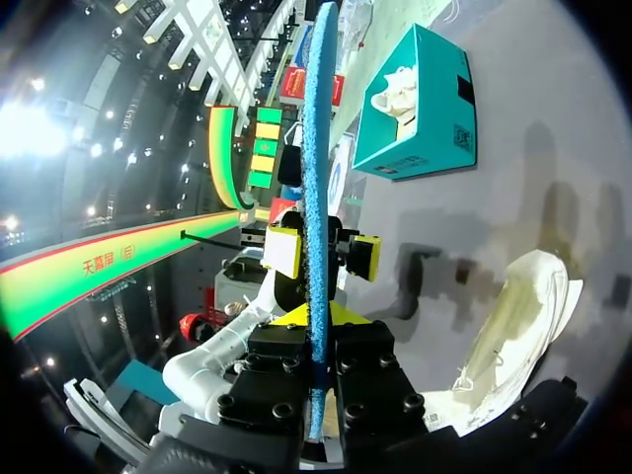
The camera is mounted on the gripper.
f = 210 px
The surface at 461,226 is at a depth of 315 mm.
The range from the camera to the surface at 459,190 is 329 mm.
Comparing the surface at 221,284 with the surface at 276,107, the nearer to the camera is the surface at 221,284.
The surface at 189,375 sits 312 mm from the camera.
The segment joining the surface at 461,226 and the surface at 430,375 has a length of 288 mm.
In this image, the depth of the surface at 430,375 is roughly 281 mm.
The estimated depth of the surface at 435,235 from the camera is 388 mm.
